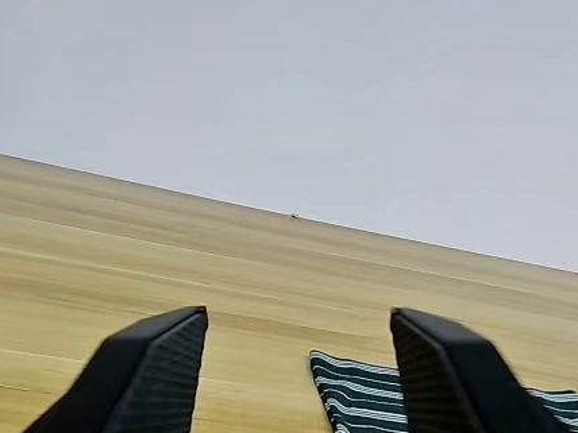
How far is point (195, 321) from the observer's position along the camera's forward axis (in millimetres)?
89

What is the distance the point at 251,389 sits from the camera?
1.042 feet

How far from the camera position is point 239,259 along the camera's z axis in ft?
1.908

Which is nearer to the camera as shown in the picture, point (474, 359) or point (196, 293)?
point (474, 359)

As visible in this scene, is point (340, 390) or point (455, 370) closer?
point (455, 370)

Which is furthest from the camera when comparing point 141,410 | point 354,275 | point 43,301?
point 354,275

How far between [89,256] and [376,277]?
411mm

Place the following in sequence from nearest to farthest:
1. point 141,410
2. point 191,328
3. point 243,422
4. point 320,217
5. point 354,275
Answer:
point 141,410, point 191,328, point 243,422, point 354,275, point 320,217

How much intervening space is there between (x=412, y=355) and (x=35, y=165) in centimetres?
86.4

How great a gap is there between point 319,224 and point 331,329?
0.429 m

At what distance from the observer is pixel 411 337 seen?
8.2 centimetres

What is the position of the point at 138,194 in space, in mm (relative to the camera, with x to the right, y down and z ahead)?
(-267, -36, 736)

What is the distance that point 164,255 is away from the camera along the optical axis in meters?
0.532

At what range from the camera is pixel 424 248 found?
0.881 metres

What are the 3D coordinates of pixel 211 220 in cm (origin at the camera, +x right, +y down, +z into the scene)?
(-13.1, 0.8, 69.5)

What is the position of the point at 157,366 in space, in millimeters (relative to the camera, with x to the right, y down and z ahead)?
(-23, 26, 69)

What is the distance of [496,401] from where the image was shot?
0.190ft

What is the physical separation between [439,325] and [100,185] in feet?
2.487

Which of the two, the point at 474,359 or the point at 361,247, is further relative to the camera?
the point at 361,247

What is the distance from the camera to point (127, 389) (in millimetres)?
59

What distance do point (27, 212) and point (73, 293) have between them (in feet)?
0.793

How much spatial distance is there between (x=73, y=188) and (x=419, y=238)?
0.707 metres

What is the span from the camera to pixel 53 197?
0.649 metres
